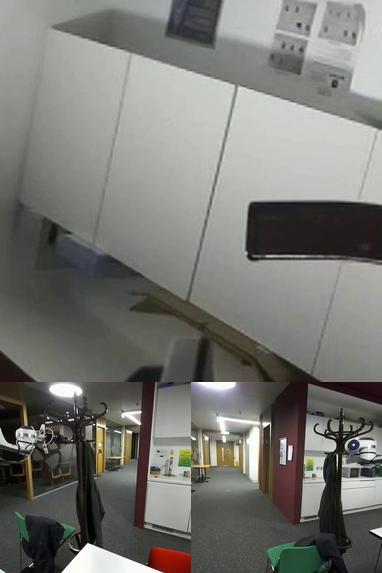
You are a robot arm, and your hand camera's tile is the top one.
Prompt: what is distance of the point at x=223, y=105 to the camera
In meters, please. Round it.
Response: 2.86 meters

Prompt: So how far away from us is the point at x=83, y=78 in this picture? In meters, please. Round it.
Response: 3.47 meters

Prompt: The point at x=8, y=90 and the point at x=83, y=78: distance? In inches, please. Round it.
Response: 14 inches

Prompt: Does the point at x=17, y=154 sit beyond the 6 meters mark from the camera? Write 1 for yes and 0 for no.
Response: 0

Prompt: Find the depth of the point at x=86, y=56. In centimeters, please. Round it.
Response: 347 centimeters

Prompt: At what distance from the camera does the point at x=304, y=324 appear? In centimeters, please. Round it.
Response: 254 centimeters

